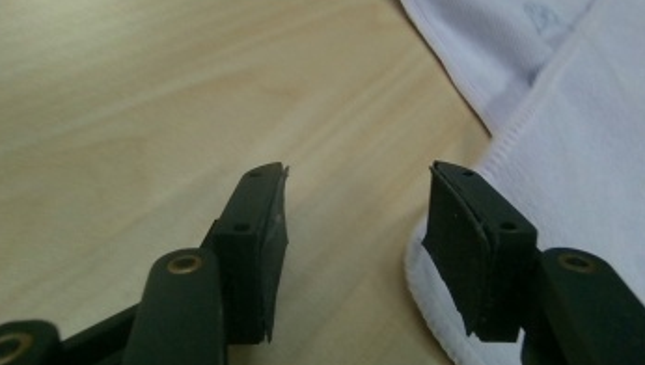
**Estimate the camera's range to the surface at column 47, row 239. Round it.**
10 cm.

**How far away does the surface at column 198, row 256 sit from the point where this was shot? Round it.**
7 cm.

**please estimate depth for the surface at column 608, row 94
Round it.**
21 cm.

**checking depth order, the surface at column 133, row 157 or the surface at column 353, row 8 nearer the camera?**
The surface at column 133, row 157.

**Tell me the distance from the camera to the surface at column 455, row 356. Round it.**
10 cm.

